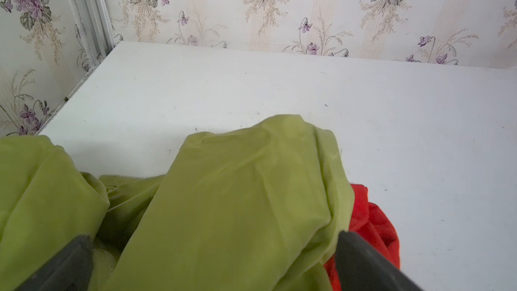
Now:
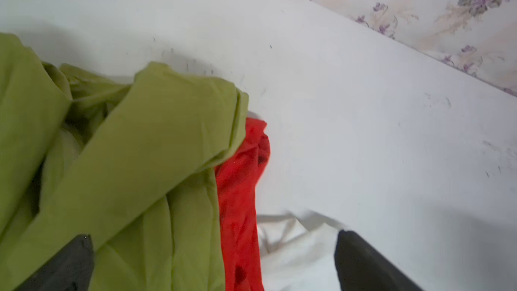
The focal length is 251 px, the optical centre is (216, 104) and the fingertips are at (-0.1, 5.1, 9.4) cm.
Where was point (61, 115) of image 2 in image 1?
[94, 221]
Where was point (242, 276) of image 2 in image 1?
out of view
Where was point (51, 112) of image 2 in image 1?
[80, 213]
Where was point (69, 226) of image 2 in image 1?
out of view
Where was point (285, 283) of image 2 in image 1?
out of view
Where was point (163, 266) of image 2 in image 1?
out of view
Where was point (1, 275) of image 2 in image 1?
out of view
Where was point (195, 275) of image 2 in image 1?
out of view
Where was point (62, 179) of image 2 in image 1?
out of view
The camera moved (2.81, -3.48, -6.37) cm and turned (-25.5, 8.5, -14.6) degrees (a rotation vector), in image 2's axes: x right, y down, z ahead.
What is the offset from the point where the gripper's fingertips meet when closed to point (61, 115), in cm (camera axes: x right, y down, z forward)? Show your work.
Same point in image 1: (94, 221)
Lens distortion: small, but non-square pixels can throw off triangulation
Estimated depth ≈ 21.8 cm
Right of the camera = (x - centre x) × depth / focal length = (61 - 216) × 21.8 / 251 = -13.5 cm
Down from the camera = (y - centre y) × depth / focal length = (115 - 104) × 21.8 / 251 = 1.0 cm
Offset = (right, down, depth) - fingertips = (-13.5, 1.0, 21.8) - (-0.1, 5.1, 9.4) = (-13.4, -4.1, 12.4) cm
Between the fingers? no
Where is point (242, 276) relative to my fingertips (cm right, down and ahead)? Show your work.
Same point in image 1: out of view, so can't triangulate
Estimated depth ≈ 23.7 cm
Right of the camera ≈ 2.5 cm
Down from the camera ≈ 15.2 cm
Offset = (right, down, depth) - fingertips = (2.5, 15.2, 23.7) - (-0.1, 5.1, 9.4) = (2.6, 10.1, 14.3) cm
Between the fingers? no
